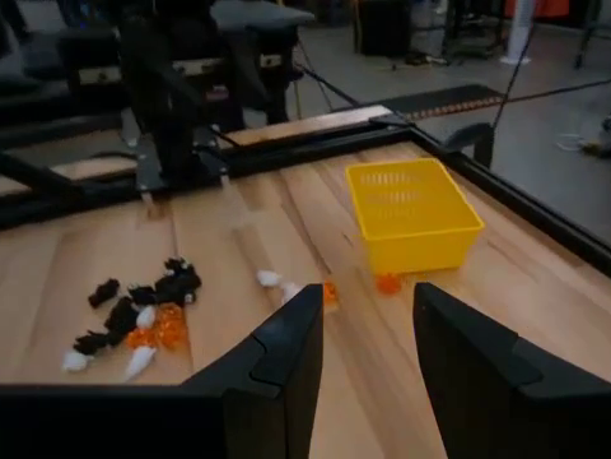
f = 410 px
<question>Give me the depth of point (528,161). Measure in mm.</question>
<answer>2281 millimetres</answer>
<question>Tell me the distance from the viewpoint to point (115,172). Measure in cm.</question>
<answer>61.6 centimetres</answer>
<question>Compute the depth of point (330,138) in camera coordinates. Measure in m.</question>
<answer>0.682 metres</answer>
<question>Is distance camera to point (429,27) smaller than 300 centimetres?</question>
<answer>no</answer>
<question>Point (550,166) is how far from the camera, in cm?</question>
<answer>221.6 centimetres</answer>
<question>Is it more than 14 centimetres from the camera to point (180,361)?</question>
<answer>yes</answer>
